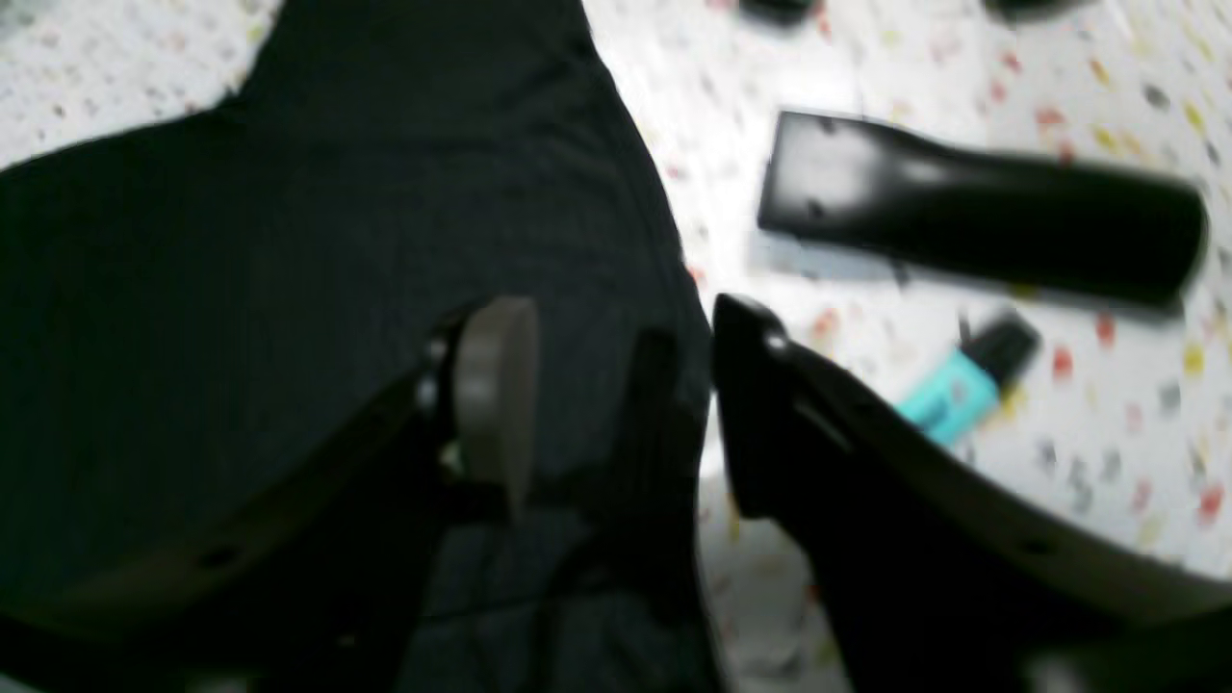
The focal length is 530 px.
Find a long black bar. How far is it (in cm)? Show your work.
Pixel: (972, 227)
Edge pixels: (767, 169), (1200, 251)
Apparent span = √((1200 − 767)² + (251 − 169)²) = 441 px
Actual span ≈ 17.4 cm
Depth = focal length × actual span / apparent span = 530 × 17.4 / 441 = 20.9 cm
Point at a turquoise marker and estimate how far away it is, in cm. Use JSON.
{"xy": [962, 380], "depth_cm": 22.0}
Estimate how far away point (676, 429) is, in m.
0.238
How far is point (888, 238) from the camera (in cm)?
23.2
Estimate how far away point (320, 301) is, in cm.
26.4
